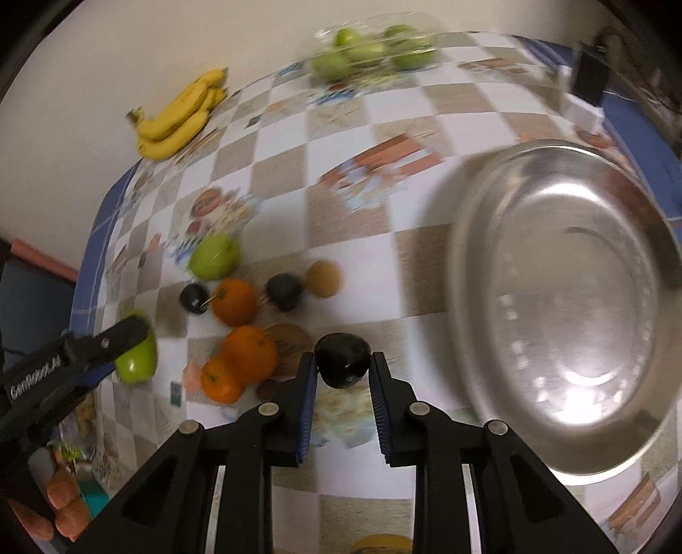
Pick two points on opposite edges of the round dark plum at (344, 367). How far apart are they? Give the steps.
Real span ≈ 2.7 cm
Edge pixels: (339, 332), (348, 388)
Span in pixels = sqrt((348 - 339)^2 + (388 - 332)^2) = 57 px
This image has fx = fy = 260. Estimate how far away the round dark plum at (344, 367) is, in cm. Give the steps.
Distance from the camera = focal length * real span / span in pixels = 260 * 2.7 / 57 = 12.3 cm
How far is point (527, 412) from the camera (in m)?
0.12
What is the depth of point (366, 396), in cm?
15.3
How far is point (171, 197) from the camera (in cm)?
29.4
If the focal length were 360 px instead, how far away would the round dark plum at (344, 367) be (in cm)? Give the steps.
Distance from the camera = focal length * real span / span in pixels = 360 * 2.7 / 57 = 17.1 cm
